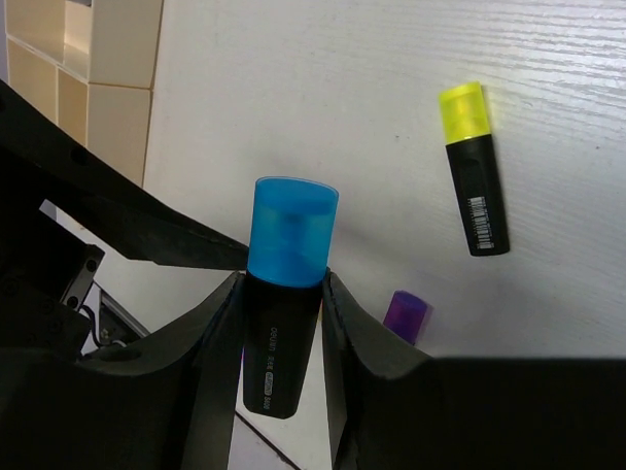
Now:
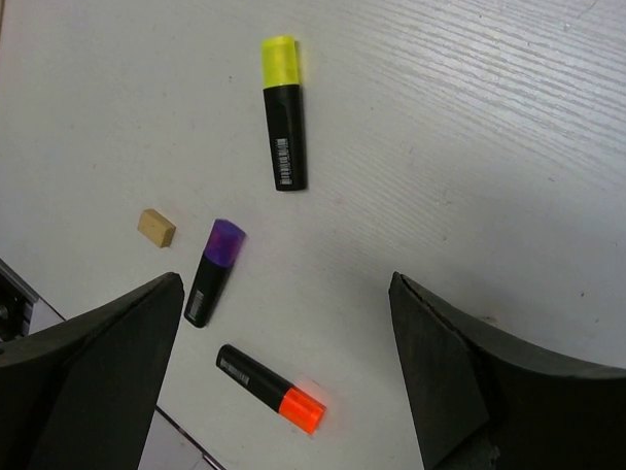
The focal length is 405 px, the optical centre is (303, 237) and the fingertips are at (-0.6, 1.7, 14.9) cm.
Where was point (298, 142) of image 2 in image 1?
[496, 198]
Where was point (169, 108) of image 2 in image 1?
[325, 178]
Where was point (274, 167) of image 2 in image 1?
[466, 229]
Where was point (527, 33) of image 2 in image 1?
out of view
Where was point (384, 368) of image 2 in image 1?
out of view
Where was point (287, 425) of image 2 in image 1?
out of view
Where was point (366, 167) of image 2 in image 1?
[595, 219]
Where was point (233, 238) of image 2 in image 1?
[415, 312]
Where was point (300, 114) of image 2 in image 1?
[495, 167]
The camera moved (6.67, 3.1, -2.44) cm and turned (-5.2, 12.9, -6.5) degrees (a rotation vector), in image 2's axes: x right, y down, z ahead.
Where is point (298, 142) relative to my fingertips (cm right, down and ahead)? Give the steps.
In image 1: (496, 198)
Lens distortion: small
With the camera's turn undone = (496, 198) rotated by (5.2, -12.9, 6.5) degrees = (400, 181)
Disparity in x = 400 - 298 = 102 px
Pixels from centre = 400 - 303 = 97 px
Depth = (focal length * move right - pixels from centre * move ahead) / disparity = (405 * 6.67 - 97 * (-2.44)) / 102 = (2701.35 - (-236.68)) / 102 = 2938.03 / 102 = 28.8 cm
Right of the camera = (x - centre x) * depth / focal length = (298 - 303) * 28.8 / 405 = -0.4 cm
Down from the camera = (y - centre y) * depth / focal length = (142 - 237) * 28.8 / 405 = -6.8 cm
From the fingertips = (right, down, depth) - fingertips = (-0.4, -6.8, 28.8) - (-0.6, 1.7, 14.9) = (0.2, -8.5, 13.9) cm
Between the fingers? no
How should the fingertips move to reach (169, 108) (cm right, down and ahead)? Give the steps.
In image 1: (325, 178)
Lens distortion: small
With the camera's turn undone = (325, 178) rotated by (5.2, -12.9, 6.5) degrees = (242, 137)
Disparity in x = 242 - 169 = 73 px
Pixels from centre = 242 - 303 = -61 px
Depth = (focal length * move right - pixels from centre * move ahead) / disparity = (405 * 6.67 - (-61) * (-2.44)) / 73 = (2701.35 - 148.84) / 73 = 2552.51 / 73 = 35.0 cm
Right of the camera = (x - centre x) * depth / focal length = (169 - 303) * 35.0 / 405 = -11.6 cm
Down from the camera = (y - centre y) * depth / focal length = (108 - 237) * 35.0 / 405 = -11.1 cm
From the fingertips = (right, down, depth) - fingertips = (-11.6, -11.1, 35.0) - (-0.6, 1.7, 14.9) = (-11.0, -12.8, 20.1) cm
Between the fingers? no
